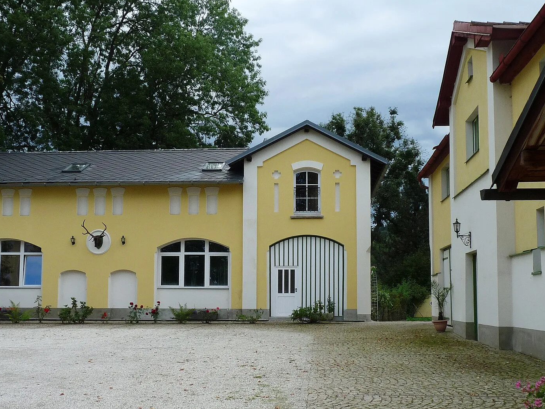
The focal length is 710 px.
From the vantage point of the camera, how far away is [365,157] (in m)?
21.8

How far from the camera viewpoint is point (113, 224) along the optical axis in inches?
870

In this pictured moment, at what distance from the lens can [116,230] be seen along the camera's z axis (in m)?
22.1

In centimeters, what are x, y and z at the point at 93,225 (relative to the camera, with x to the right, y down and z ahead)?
(-565, 67, 2210)

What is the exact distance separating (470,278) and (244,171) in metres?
8.50

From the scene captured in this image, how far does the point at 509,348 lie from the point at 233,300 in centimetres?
1029

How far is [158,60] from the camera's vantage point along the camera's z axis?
1294 inches

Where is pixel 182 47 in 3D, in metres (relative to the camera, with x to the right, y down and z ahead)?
(-4.20, -7.32, 32.85)

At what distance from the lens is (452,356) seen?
39.4 feet

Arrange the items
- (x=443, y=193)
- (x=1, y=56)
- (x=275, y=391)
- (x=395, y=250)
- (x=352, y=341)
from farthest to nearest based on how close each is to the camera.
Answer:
(x=395, y=250) → (x=1, y=56) → (x=443, y=193) → (x=352, y=341) → (x=275, y=391)

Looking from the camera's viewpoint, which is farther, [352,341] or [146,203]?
[146,203]

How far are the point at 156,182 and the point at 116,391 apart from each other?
13.6m

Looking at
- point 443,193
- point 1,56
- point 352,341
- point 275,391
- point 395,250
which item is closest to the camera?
point 275,391

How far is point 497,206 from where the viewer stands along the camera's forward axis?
42.6 feet

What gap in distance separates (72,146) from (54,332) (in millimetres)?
16066

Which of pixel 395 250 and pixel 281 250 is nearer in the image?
pixel 281 250

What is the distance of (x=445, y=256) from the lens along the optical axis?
20367 mm

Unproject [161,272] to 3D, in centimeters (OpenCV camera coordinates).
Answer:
(-349, 214, 2208)

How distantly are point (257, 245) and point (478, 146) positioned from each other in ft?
28.4

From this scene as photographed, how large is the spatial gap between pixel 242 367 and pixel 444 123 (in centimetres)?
1074

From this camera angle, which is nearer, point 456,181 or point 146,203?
point 456,181

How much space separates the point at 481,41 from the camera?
43.2 feet

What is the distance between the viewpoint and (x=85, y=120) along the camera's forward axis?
3391 centimetres
